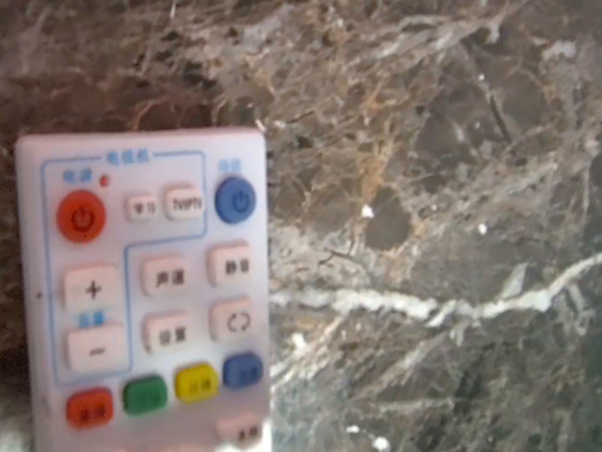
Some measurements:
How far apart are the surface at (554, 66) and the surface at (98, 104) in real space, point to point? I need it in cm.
Looks like 14.7 cm.
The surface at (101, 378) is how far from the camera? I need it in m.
Roughly 0.093 m from the viewpoint.
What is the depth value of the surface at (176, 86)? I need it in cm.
It's roughly 10.9 cm from the lens.
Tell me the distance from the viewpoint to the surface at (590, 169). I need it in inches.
Approximately 8.2 in.
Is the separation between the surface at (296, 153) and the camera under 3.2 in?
No.
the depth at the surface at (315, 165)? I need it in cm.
I'd say 13.6 cm.
